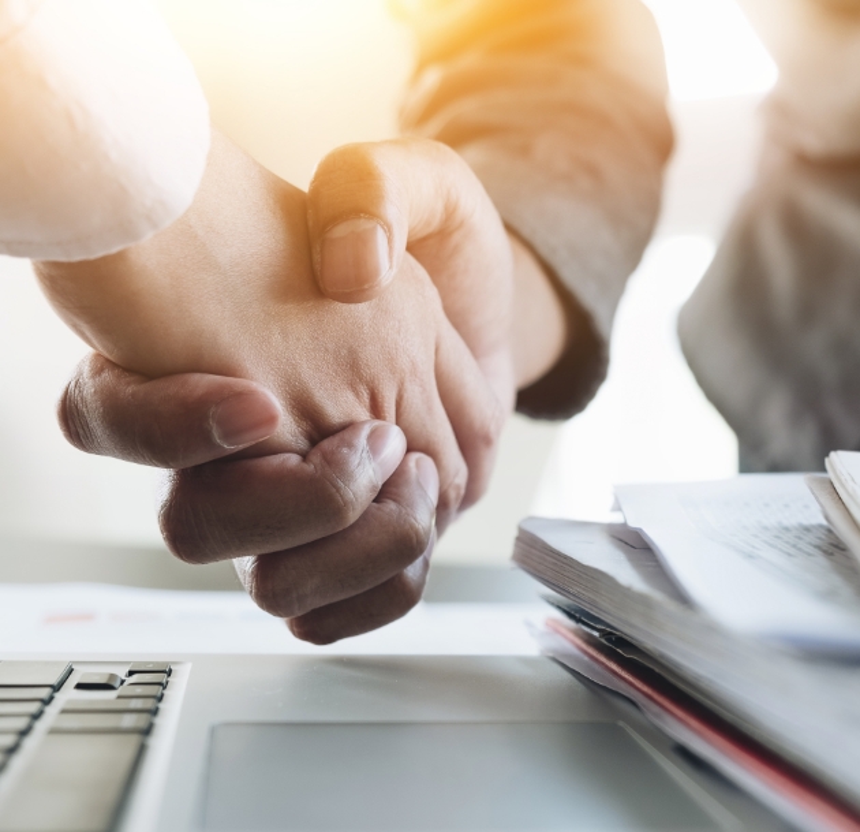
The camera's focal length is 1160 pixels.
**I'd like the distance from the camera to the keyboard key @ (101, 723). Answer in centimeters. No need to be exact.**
Roughly 18 cm.

